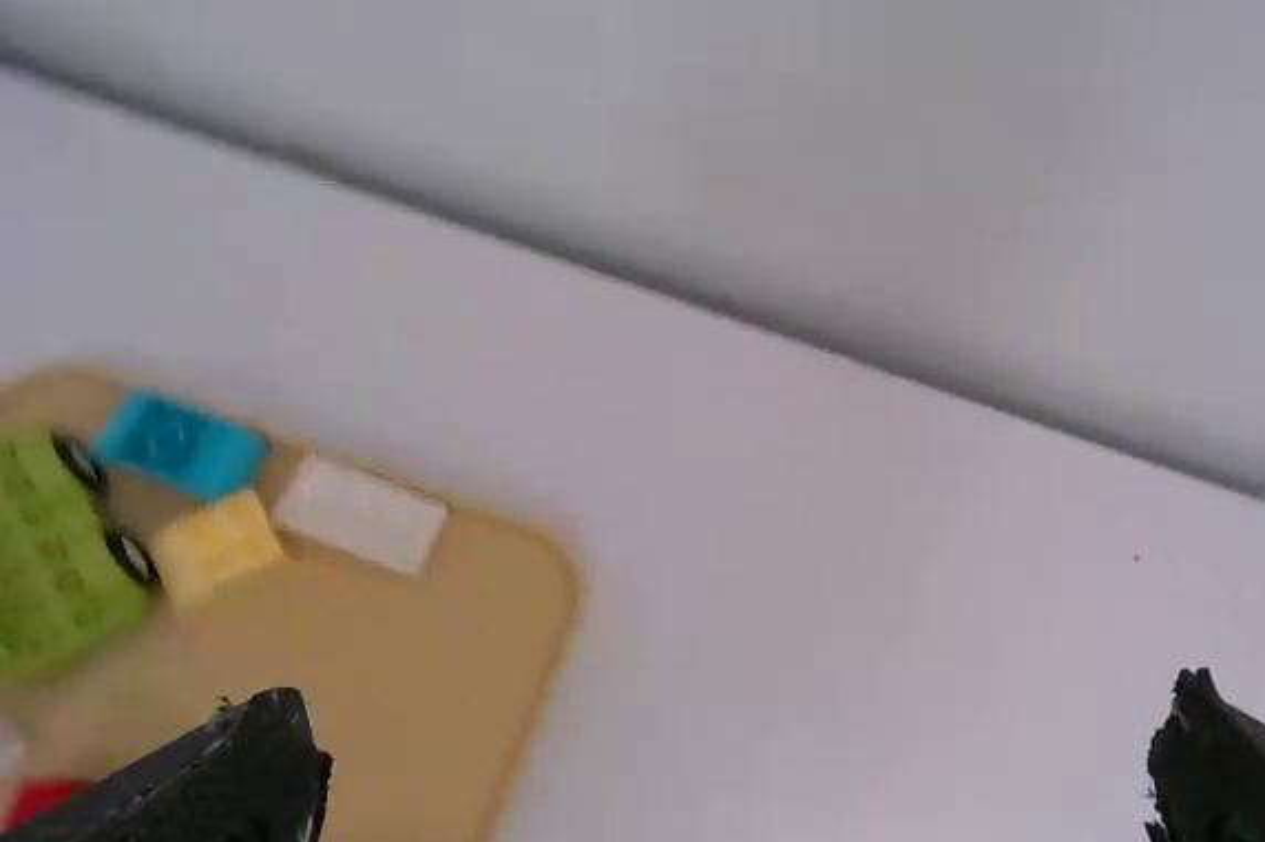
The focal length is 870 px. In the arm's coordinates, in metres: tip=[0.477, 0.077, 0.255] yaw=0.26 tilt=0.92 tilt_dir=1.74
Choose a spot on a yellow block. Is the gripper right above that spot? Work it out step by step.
Yellow block: at (217, 546)
Spot straight below the gripper: (643, 825)
Error right in the image ≈ -0.173 m
Error up in the image ≈ 0.099 m
Image right, in the arm's axes = (cos(yaw), sin(yaw)) = (cos(0.26), sin(0.26)) = (0.966, 0.257)
Image up, in the arm's axes = (-sin(yaw), cos(yaw)) = (-0.257, 0.966)
Move = error right × image right + error up × image up = -0.173 × (0.966, 0.257) + 0.099 × (-0.257, 0.966) = (-0.193, 0.051) m
Target = tip + move = (0.477, 0.077) + (-0.193, 0.051) = (0.284, 0.128) m
Length of the move = √((-0.193)² + 0.051²) = 0.200 m
Lined up (within 0.02 m)? 0.200 ≥ 0.02, so no
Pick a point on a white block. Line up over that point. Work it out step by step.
White block: at (359, 513)
Spot straight below the gripper: (643, 825)
Error right in the image ≈ -0.125 m
Error up in the image ≈ 0.119 m
Image right, in the arm's axes = (cos(yaw), sin(yaw)) = (cos(0.26), sin(0.26)) = (0.966, 0.257)
Image up, in the arm's axes = (-sin(yaw), cos(yaw)) = (-0.257, 0.966)
Move = error right × image right + error up × image up = -0.125 × (0.966, 0.257) + 0.119 × (-0.257, 0.966) = (-0.151, 0.083) m
Target = tip + move = (0.477, 0.077) + (-0.151, 0.083) = (0.326, 0.160) m
Length of the move = √((-0.151)² + 0.083²) = 0.172 m
Lined up before moving (within 0.02 m)? 0.172 ≥ 0.02, so no
